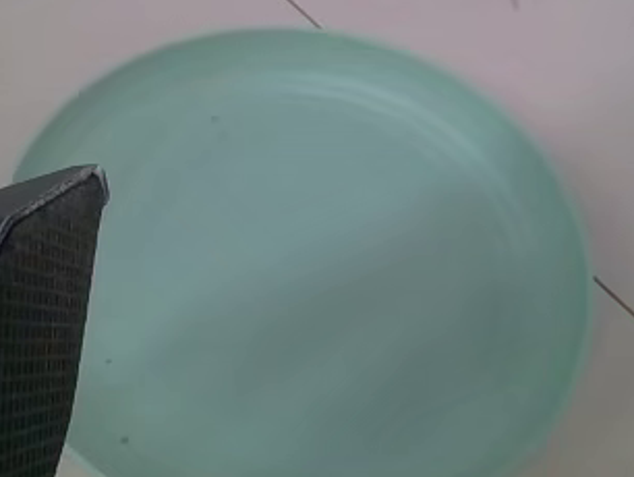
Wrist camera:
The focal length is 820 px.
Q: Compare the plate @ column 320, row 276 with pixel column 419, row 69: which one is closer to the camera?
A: The plate @ column 320, row 276.
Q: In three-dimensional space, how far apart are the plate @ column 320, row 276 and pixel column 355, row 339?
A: Around 2.5 centimeters.
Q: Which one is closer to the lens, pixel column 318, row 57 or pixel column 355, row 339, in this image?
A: Pixel column 355, row 339.
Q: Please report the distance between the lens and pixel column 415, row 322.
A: Around 27.5 centimeters.
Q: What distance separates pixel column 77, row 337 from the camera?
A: Around 9.2 centimeters.
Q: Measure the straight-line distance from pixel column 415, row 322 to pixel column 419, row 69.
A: Around 10.8 centimeters.
